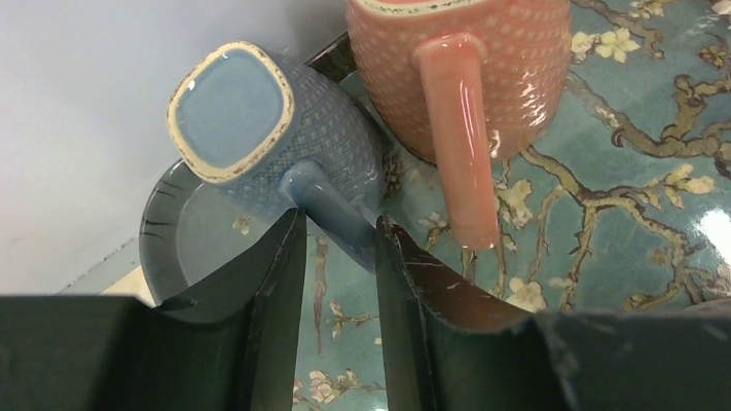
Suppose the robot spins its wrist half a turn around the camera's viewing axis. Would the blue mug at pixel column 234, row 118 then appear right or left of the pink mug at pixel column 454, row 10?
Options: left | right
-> right
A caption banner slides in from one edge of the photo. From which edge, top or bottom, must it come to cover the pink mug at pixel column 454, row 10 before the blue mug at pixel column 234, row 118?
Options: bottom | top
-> top
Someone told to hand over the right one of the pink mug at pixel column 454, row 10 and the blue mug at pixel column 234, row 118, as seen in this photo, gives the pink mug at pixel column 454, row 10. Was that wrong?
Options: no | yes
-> no
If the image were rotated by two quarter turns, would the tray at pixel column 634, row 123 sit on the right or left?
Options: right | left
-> left
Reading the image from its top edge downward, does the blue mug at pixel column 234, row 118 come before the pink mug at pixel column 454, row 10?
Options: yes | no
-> no
